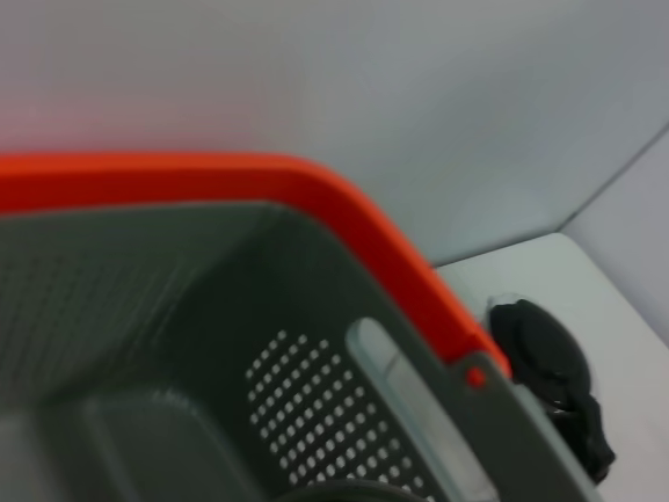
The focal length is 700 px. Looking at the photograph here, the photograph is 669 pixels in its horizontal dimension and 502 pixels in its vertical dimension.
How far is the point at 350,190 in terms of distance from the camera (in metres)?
0.340

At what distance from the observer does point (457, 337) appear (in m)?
0.316

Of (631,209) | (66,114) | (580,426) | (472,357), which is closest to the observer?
(66,114)

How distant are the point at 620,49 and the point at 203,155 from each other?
0.344 m

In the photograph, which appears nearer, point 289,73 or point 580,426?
point 289,73

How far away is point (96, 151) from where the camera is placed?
0.931ft

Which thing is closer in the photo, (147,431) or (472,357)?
(472,357)

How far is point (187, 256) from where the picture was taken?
0.344 m

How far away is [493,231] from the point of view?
27.96 inches

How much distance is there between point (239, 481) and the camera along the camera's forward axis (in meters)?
0.419

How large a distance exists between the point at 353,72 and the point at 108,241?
139mm

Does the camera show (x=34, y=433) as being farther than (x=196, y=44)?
Yes

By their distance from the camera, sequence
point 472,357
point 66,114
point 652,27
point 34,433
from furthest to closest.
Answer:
1. point 652,27
2. point 34,433
3. point 472,357
4. point 66,114

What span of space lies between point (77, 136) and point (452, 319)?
0.175m

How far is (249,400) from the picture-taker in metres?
0.408

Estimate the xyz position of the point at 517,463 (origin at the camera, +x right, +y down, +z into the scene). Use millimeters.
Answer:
(77, 89, 300)

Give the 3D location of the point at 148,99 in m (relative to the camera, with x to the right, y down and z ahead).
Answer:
(-0.073, -0.060, 0.276)

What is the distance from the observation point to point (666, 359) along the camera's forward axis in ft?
2.514

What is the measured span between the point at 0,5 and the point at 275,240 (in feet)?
0.577

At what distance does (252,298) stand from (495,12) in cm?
19.6

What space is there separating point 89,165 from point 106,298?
0.303 ft

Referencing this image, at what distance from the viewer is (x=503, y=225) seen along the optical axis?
713mm

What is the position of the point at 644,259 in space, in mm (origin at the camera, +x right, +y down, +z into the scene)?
(344, 9, 800)
